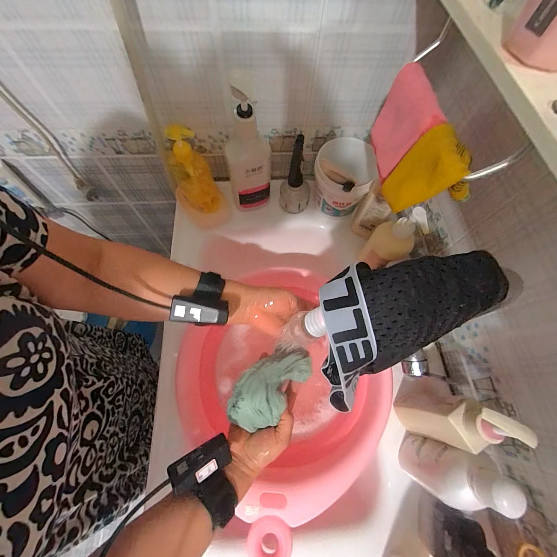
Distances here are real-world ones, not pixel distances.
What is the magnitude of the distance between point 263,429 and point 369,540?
315 mm

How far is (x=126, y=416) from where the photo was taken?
1.559 ft

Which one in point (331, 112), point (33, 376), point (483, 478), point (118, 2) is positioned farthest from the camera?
point (331, 112)

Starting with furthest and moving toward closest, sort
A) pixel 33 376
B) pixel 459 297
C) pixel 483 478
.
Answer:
pixel 483 478
pixel 33 376
pixel 459 297

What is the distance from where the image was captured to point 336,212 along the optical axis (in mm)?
550

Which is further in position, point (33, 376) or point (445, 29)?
point (445, 29)

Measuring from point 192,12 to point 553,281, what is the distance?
1.814ft

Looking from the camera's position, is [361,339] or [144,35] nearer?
[361,339]

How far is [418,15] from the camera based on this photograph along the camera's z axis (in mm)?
332

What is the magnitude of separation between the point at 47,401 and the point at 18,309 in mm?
82

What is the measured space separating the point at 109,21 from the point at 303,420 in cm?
70.2

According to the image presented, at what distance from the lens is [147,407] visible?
580 millimetres

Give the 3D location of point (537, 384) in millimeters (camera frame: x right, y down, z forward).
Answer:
(298, 122, 288)

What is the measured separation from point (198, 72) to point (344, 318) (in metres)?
0.461

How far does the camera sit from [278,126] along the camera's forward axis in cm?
49.6

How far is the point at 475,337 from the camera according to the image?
36.7cm

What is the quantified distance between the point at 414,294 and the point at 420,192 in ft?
0.505

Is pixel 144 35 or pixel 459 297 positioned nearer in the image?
pixel 459 297

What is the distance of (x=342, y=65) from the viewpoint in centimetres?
40.1

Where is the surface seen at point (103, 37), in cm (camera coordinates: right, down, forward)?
(-25.2, -34.8, 36.0)

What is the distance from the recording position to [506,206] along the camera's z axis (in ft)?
1.016

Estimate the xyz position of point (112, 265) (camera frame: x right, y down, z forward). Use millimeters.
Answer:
(-201, -16, 303)

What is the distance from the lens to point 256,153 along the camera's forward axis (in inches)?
17.27
